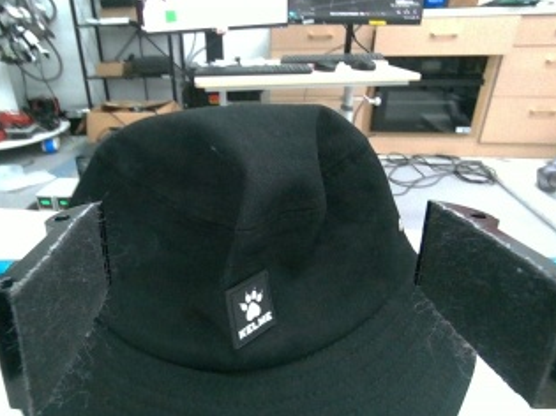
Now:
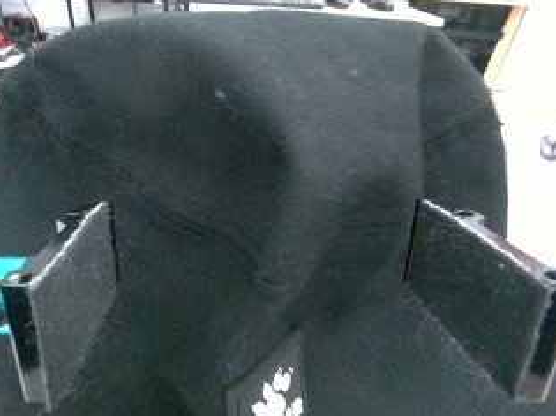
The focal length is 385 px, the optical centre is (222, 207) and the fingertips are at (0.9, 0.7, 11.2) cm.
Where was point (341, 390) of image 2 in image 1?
[298, 312]
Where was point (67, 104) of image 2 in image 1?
[132, 161]
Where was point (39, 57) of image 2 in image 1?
[118, 137]
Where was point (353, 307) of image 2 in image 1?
[302, 264]
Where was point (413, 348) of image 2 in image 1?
[345, 291]
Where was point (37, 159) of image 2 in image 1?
[113, 193]
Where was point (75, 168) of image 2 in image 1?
[134, 197]
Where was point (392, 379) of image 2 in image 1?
[334, 310]
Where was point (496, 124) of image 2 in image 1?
[371, 153]
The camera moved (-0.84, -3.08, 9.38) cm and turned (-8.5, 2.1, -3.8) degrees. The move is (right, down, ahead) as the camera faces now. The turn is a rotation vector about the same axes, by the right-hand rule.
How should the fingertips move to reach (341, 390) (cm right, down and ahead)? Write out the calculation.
Same point in image 1: (298, 312)
Lens distortion: small
Without the rotation = (298, 312) rotated by (8.5, -2.1, 3.8) degrees = (276, 256)
Shift in y = 256 − 390 = -134 px
Pixels from centre = 256 − 207 = 49 px
Depth = (focal length × move down − pixels from centre × move ahead) ÷ shift = (385 × (-3.08) − 49 × 9.38) ÷ (-134) = (-1185.8 − 459.62) ÷ (-134) = -1645.42 ÷ (-134) = 12.3 cm
Right of the camera = (x − centre x) × depth ÷ focal length = (341 − 222) × 12.3 ÷ 385 = 3.8 cm
Down from the camera = (y − centre y) × depth ÷ focal length = (390 − 207) × 12.3 ÷ 385 = 5.8 cm
Offset = (right, down, depth) − fingertips = (3.8, 5.8, 12.3) − (0.9, 0.7, 11.2) = (2.9, 5.1, 1.1) cm
If I closed now, would that point be between the fingertips? no
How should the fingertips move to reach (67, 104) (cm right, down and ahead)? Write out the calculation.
Same point in image 1: (132, 161)
Lens distortion: small
Without the rotation = (132, 161) rotated by (8.5, -2.1, 3.8) degrees = (119, 94)
Shift in x = 119 − 67 = 52 px
Pixels from centre = 119 − 222 = -103 px
Depth = (focal length × move right − pixels from centre × move ahead) ÷ shift = (385 × (-0.84) − (-103) × 9.38) ÷ 52 = (-323.4 − (-966.14)) ÷ 52 = 642.74 ÷ 52 = 12.4 cm
Right of the camera = (x − centre x) × depth ÷ focal length = (67 − 222) × 12.4 ÷ 385 = -5.0 cm
Down from the camera = (y − centre y) × depth ÷ focal length = (104 − 207) × 12.4 ÷ 385 = -3.3 cm
Offset = (right, down, depth) − fingertips = (-5.0, -3.3, 12.4) − (0.9, 0.7, 11.2) = (-5.9, -4.0, 1.2) cm
If I closed now, would that point be between the fingertips? no
